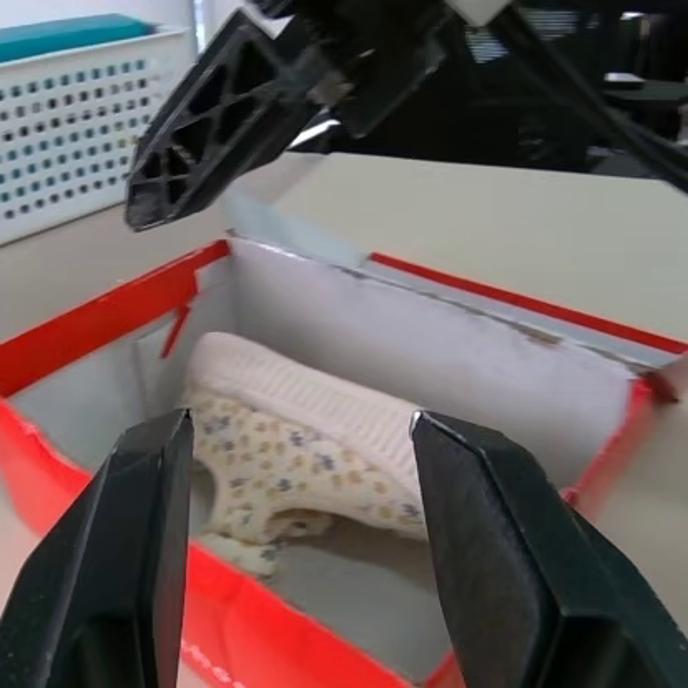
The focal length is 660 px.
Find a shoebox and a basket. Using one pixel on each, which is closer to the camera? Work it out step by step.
Shoebox: pixel (328, 648), depth ≈ 13.9 cm
Basket: pixel (7, 150), depth ≈ 46.5 cm
Comparison: 13.9 < 46.5
Answer: shoebox
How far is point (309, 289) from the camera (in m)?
0.286
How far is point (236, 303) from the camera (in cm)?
31.1
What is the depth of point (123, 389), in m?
0.276
